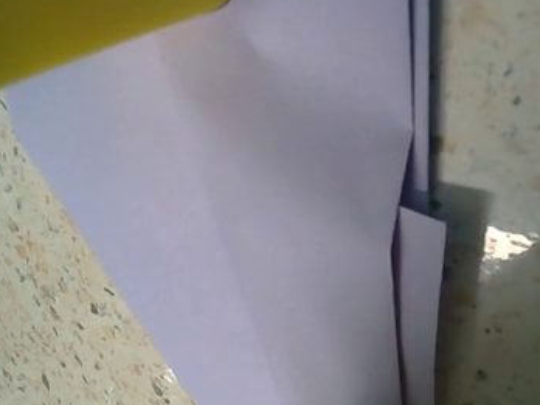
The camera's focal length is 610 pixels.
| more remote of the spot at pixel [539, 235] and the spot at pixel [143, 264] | The spot at pixel [143, 264]. |
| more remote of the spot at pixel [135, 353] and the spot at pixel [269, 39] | The spot at pixel [135, 353]. |
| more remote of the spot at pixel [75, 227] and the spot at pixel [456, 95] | The spot at pixel [75, 227]. |
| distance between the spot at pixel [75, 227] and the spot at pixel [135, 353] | 2.9 cm. |
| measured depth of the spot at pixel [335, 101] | 7.1 cm. |
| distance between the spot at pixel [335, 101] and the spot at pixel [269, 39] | 1.2 cm. |
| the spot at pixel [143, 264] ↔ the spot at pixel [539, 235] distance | 7.5 cm. |
